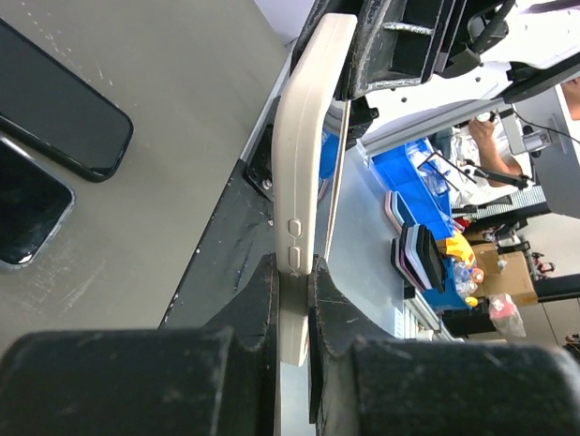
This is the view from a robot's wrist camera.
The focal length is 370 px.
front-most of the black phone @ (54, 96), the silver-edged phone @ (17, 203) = the silver-edged phone
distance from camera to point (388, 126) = 83.2cm
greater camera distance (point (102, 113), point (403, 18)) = point (102, 113)
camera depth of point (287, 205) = 10.3cm
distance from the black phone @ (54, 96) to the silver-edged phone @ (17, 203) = 9.4cm
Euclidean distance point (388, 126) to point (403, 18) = 71.0cm
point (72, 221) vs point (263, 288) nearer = point (263, 288)
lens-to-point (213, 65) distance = 48.2cm
